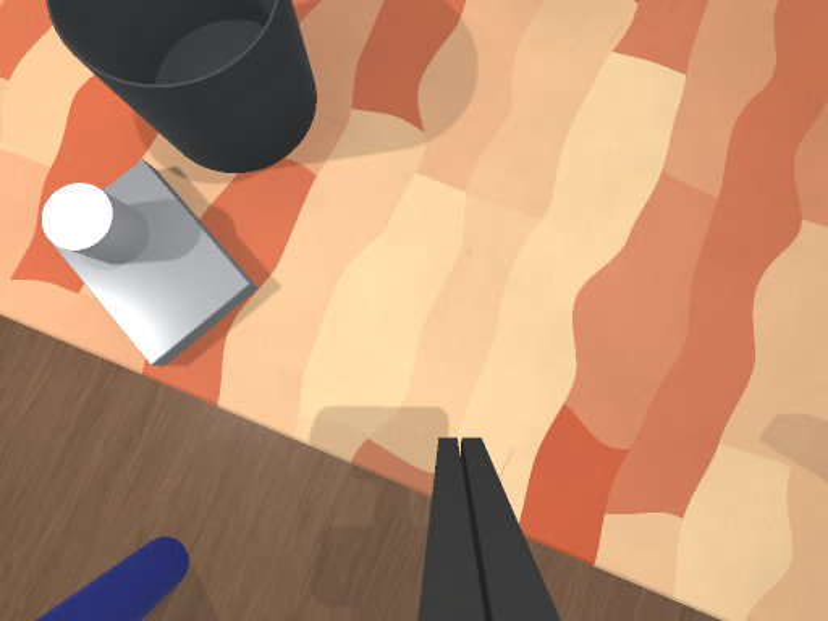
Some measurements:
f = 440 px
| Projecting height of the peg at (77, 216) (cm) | 3 centimetres |
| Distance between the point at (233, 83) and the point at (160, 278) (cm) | 10 centimetres |
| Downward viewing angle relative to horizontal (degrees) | 83° |
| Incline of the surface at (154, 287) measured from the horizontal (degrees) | 0° |
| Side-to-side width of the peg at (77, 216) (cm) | 3 centimetres |
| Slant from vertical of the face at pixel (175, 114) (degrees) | 1° |
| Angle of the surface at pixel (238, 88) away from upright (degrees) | 1° |
